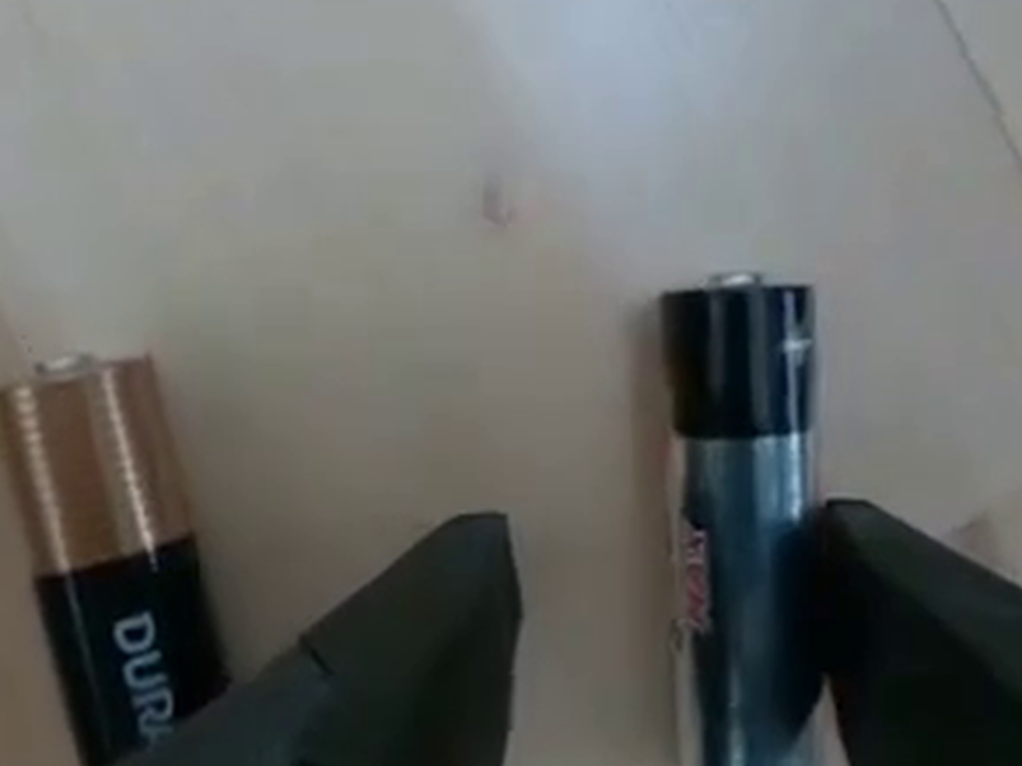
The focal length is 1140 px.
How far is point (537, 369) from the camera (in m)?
0.10
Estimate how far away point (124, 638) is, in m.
0.09
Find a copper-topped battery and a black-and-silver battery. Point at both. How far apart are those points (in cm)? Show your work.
Copper-topped battery: at (120, 564), depth ≈ 8.8 cm
Black-and-silver battery: at (743, 564), depth ≈ 9.4 cm
Gap across the image ≈ 5.0 cm
Depth gap = 9.4 − 8.8 = 0.6 cm
Straight-line distance = √(gap across the image² + depth gap²) = √(5.0² + 0.6²) = 5.0 cm
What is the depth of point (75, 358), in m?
0.10
